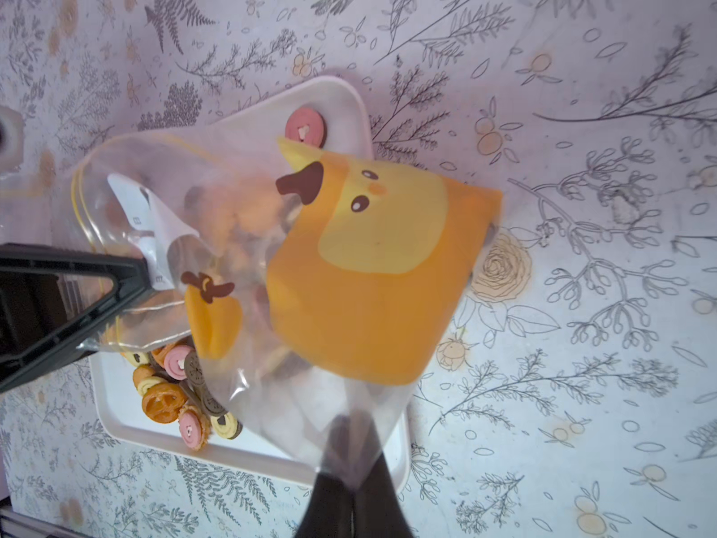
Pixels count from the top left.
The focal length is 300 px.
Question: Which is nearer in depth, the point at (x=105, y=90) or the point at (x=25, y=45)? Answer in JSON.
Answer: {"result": "point at (x=105, y=90)"}

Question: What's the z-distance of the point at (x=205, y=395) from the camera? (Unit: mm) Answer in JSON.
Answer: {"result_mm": 259}

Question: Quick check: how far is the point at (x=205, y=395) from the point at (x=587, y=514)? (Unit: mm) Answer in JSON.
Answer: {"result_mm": 274}

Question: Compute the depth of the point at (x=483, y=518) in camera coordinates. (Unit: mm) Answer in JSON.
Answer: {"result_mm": 195}

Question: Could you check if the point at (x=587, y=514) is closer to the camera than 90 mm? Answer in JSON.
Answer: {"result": false}

